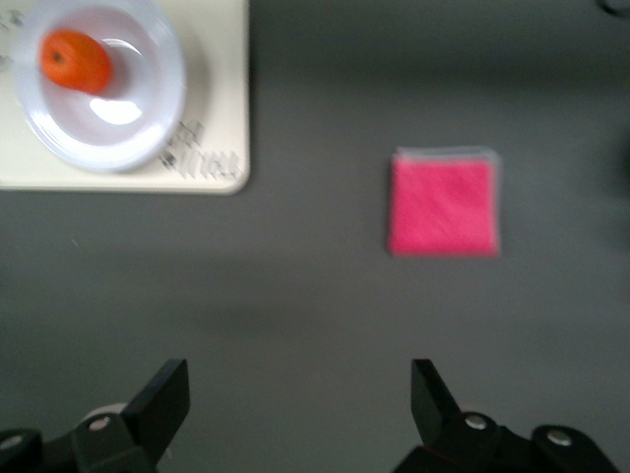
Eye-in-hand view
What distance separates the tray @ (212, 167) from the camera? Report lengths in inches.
Depth: 19.1 inches.
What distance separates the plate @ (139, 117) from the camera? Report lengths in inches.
Depth: 19.2 inches.
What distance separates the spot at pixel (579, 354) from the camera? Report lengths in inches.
Depth: 18.3 inches.
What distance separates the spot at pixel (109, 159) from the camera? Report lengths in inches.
Depth: 19.8 inches.
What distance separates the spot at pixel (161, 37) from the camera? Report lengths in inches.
Depth: 17.2 inches.
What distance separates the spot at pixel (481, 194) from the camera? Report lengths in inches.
Depth: 17.1 inches.
